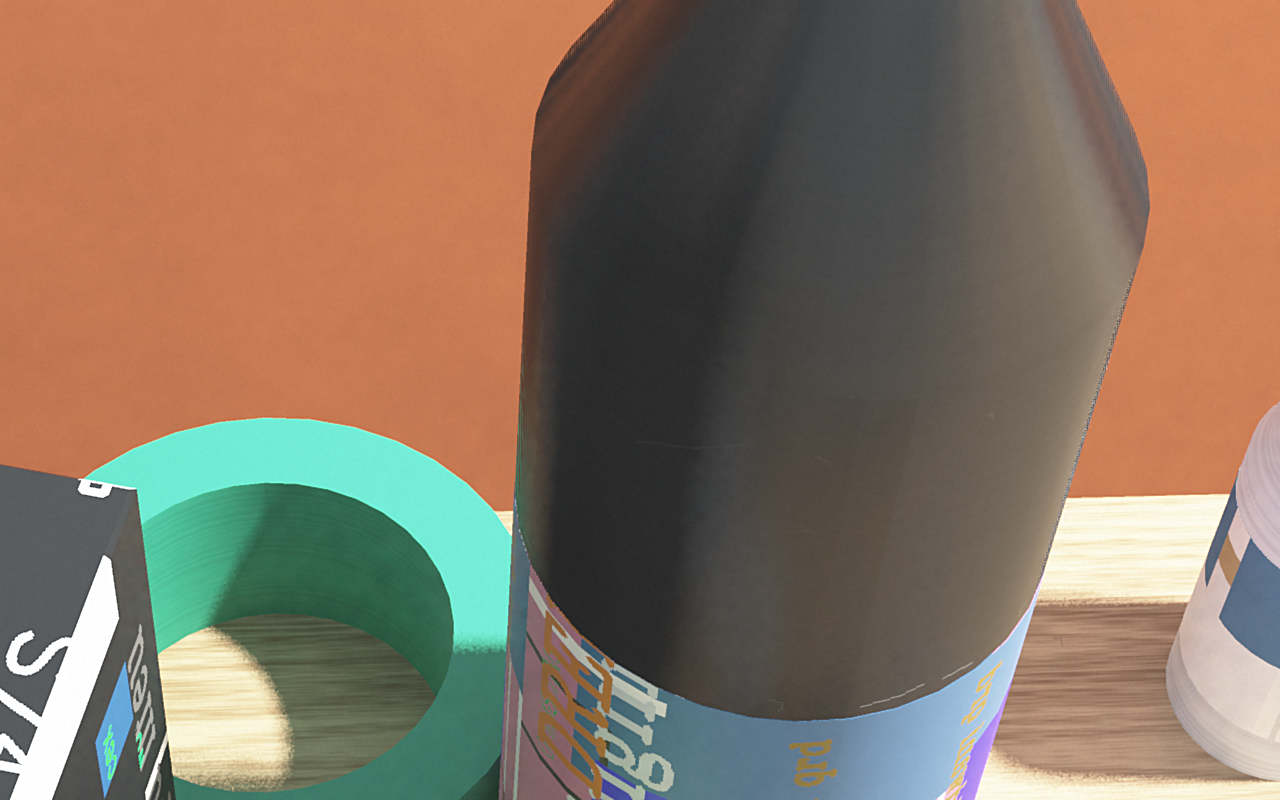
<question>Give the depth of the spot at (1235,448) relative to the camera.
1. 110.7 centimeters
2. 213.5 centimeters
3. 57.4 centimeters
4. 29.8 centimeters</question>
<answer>1</answer>
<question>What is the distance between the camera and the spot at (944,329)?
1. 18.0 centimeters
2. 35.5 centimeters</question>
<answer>2</answer>
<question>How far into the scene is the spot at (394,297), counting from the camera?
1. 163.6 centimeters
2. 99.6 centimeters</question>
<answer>2</answer>
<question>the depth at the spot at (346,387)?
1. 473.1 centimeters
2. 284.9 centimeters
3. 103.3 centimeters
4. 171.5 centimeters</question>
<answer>3</answer>
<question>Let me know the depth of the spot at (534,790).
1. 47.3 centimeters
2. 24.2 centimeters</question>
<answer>1</answer>
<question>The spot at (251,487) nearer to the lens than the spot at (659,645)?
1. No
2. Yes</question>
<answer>1</answer>
